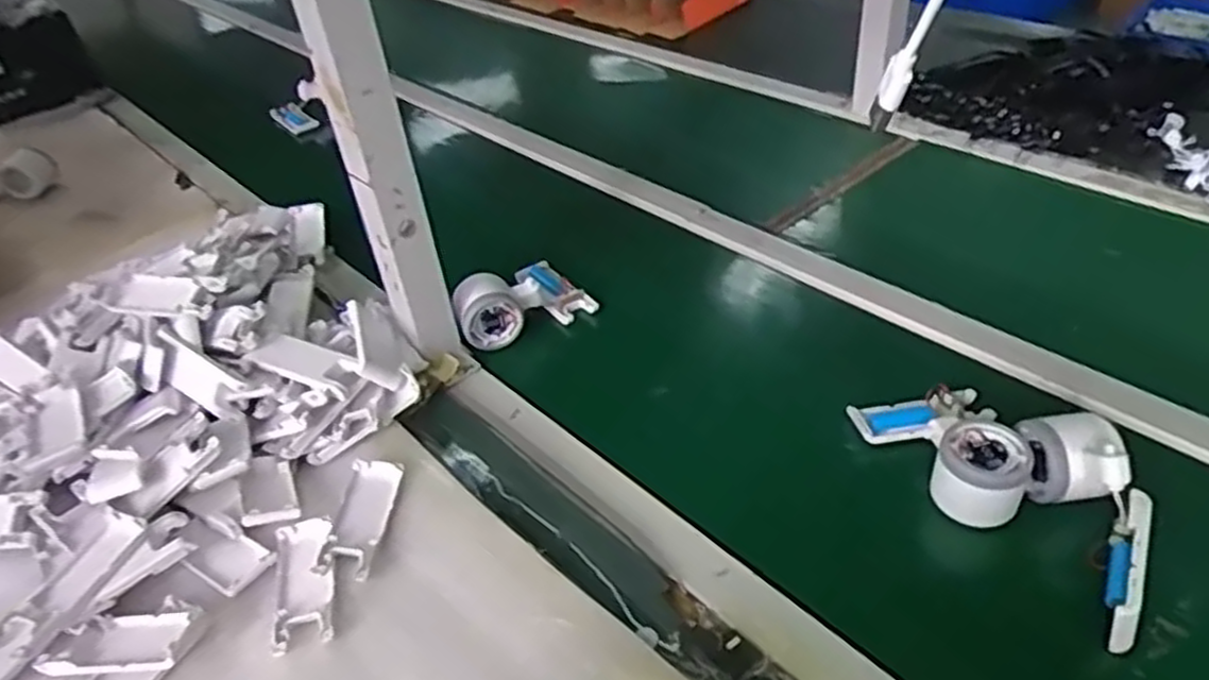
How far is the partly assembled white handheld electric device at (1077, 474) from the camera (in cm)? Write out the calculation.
Endpoints: (1021, 420), (1130, 649)
Physical size ≈ 16.6 cm
Size in the image = sqrt((1130 - 1021)^2 + (649 - 420)^2) = 254 px
Focal length ≈ 800 px
Depth = focal length * physical size / size in the image = 800 * 16.6 / 254 = 52.3 cm
